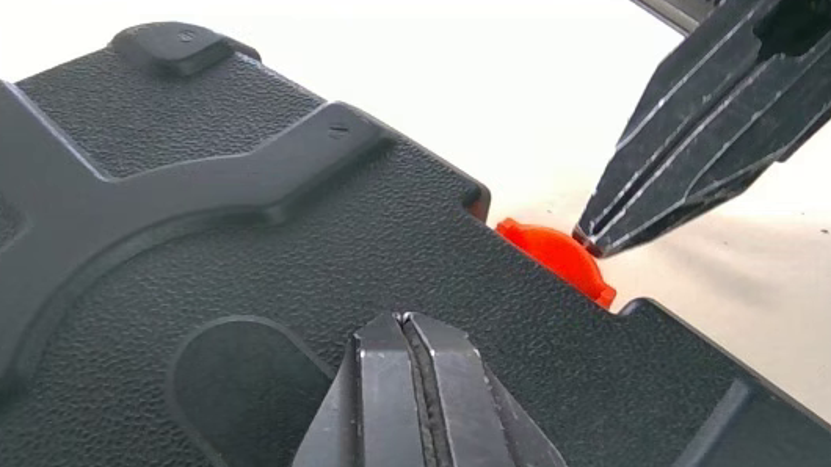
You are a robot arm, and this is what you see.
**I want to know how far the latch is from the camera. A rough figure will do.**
The latch is at a depth of 126 millimetres.

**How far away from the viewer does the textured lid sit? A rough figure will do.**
The textured lid appears at a camera distance of 105 millimetres.

